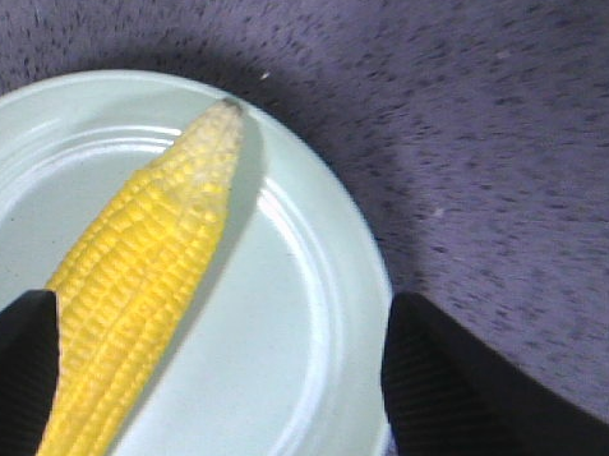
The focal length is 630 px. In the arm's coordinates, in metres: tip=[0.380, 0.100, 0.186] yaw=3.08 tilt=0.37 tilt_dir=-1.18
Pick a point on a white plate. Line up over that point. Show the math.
White plate: pixel (261, 414)
Spot straight below the gripper: (267, 257)
Error right in the picture ≈ -0.001 m
Error up in the picture ≈ -0.055 m
Picture right, in the arm's axes = (cos(yaw), sin(yaw)) = (cos(3.08), sin(3.08)) = (-0.998, 0.062)
Picture up, in the arm's axes = (-sin(yaw), cos(yaw)) = (-0.062, -0.998)
Move = error right × picture right + error up × picture up = -0.001 × (-0.998, 0.062) + (-0.055) × (-0.062, -0.998) = (0.004, 0.055) m
New position = tip + move = (0.380, 0.100) + (0.004, 0.055) = (0.384, 0.155) m
Distance to move = √(0.004² + 0.055²) = 0.055 m
Lined up before the move (within 0.02 m)? 0.055 ≥ 0.02, so no
